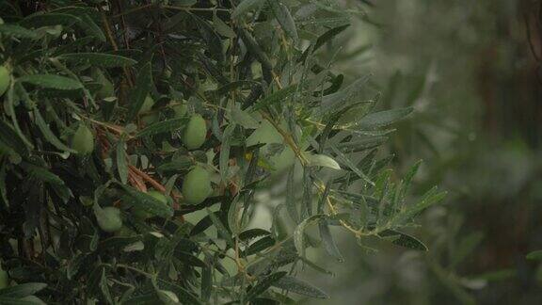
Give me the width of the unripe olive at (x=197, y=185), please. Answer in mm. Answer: approximately 19 mm
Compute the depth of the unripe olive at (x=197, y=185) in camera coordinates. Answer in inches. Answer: approximately 34.9 in
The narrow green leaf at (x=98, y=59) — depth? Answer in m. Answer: approximately 0.848 m
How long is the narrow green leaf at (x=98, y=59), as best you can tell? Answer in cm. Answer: approximately 4.8 cm
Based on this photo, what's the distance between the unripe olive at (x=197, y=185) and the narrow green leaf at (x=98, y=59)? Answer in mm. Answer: approximately 105 mm
